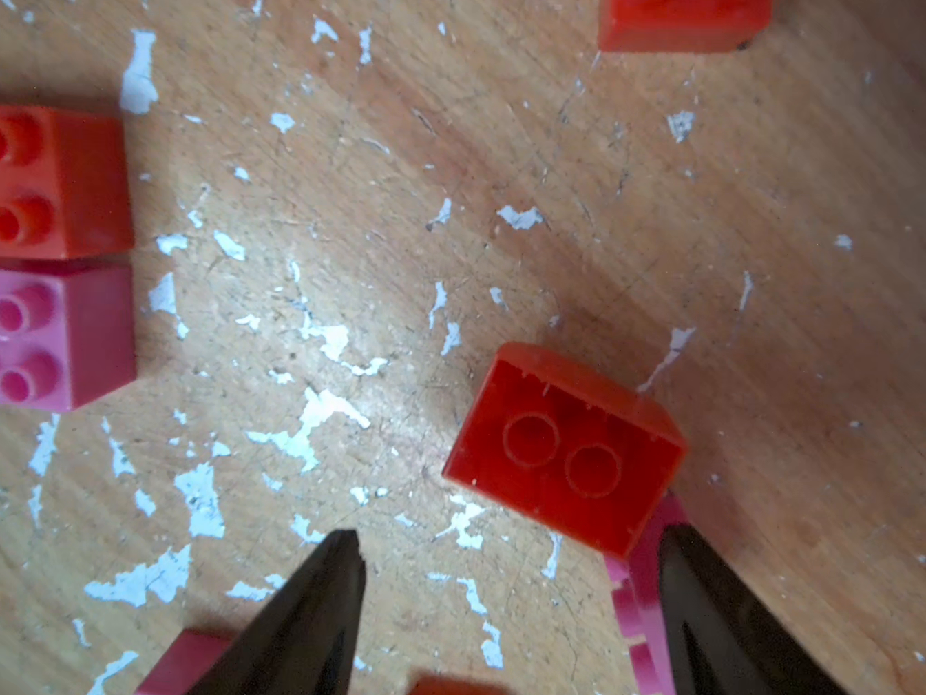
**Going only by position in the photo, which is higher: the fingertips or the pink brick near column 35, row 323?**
the pink brick near column 35, row 323

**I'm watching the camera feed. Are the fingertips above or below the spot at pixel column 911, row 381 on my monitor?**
below

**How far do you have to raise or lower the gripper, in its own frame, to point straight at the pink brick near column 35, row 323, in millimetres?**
33 millimeters up

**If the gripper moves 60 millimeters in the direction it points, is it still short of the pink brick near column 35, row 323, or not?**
nope

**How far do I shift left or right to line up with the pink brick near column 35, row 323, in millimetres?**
110 millimeters left

